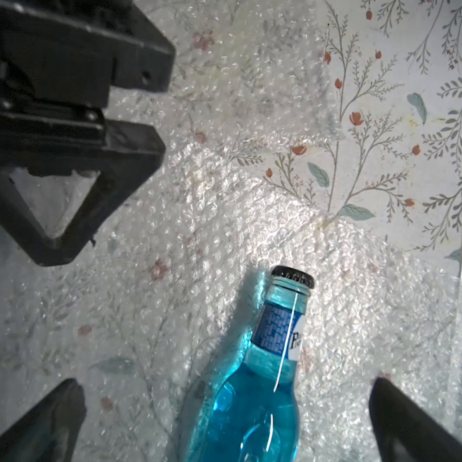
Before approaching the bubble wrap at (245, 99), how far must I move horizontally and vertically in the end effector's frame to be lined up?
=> Right: 1.8 cm, up: 6.6 cm
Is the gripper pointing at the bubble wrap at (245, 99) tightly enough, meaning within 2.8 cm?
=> No
